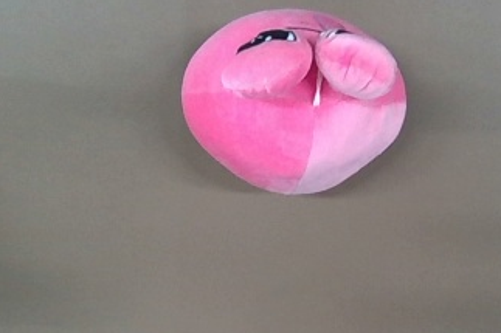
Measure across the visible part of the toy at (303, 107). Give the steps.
Real size ≈ 15.2 cm
Edges: (224, 28), (363, 167)
Size in pixels = √((363 − 224)² + (167 − 28)²) = 197 px
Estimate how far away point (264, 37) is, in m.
0.389
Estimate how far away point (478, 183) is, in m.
0.601
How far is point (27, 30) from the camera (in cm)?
55.5
